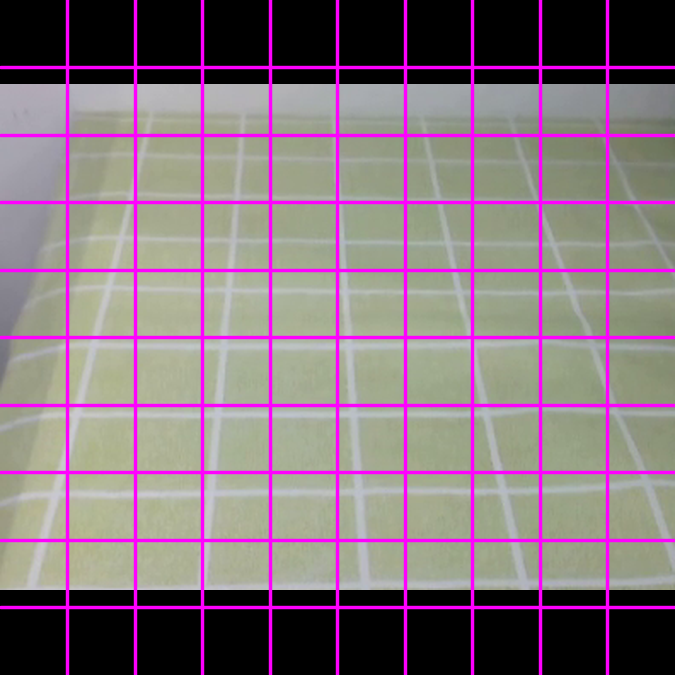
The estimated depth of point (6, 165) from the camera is 60.4 cm.
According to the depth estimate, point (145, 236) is 48.9 cm from the camera.
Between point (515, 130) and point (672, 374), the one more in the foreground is point (672, 374).
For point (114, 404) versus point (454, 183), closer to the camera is point (114, 404).
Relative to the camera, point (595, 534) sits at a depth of 33.5 cm.
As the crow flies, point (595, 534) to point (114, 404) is 17.9 cm.
